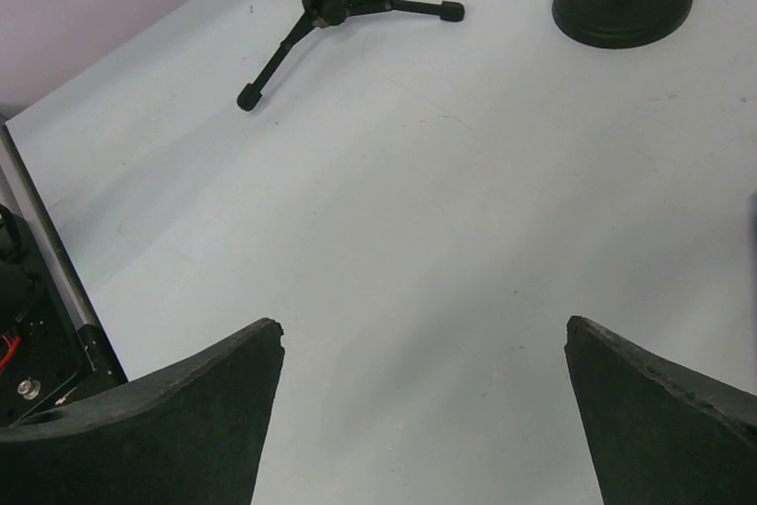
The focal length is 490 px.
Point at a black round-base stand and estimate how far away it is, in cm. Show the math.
Location: (608, 23)
Edge pixels: (558, 24), (679, 24)
Apparent size = 679 - 558 = 121 px
Real size ≈ 9.3 cm
Depth = focal length × real size / apparent size = 490 × 9.3 / 121 = 37.7 cm
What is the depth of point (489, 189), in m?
0.348
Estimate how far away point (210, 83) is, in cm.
46.7
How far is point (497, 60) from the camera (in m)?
0.405
